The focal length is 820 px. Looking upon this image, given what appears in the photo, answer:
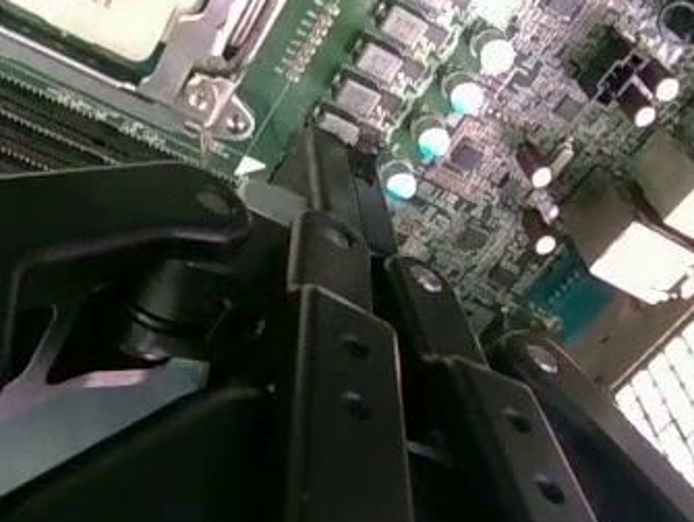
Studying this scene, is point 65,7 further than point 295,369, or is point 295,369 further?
point 65,7

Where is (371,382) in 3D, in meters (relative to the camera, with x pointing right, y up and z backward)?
(0.002, -0.013, -0.089)

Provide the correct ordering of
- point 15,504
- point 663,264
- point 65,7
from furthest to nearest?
point 663,264
point 65,7
point 15,504

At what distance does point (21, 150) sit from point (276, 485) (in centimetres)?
16.3

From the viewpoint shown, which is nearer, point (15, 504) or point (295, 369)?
point (15, 504)

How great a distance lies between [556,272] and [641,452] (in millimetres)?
139

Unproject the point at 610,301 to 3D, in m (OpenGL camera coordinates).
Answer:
(0.073, -0.011, -0.237)

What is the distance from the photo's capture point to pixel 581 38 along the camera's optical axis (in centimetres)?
20.5

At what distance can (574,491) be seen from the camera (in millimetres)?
88

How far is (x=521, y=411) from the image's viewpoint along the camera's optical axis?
0.320ft

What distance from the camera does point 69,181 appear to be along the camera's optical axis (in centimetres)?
9.3

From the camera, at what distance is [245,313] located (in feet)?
0.364

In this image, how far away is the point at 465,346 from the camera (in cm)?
11.4

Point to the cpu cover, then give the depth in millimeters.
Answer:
(262, 13), 188 millimeters

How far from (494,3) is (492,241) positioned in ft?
0.228

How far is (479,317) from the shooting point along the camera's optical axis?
0.255m

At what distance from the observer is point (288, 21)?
0.195 metres

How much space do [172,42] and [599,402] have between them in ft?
0.409
